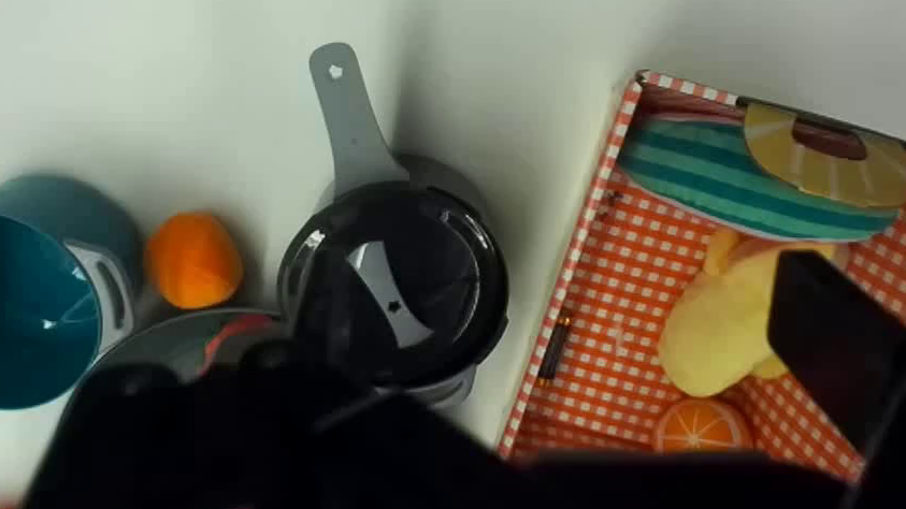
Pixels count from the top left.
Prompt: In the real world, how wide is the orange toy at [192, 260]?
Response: roughly 0.050 m

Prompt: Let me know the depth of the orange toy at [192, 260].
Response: roughly 0.442 m

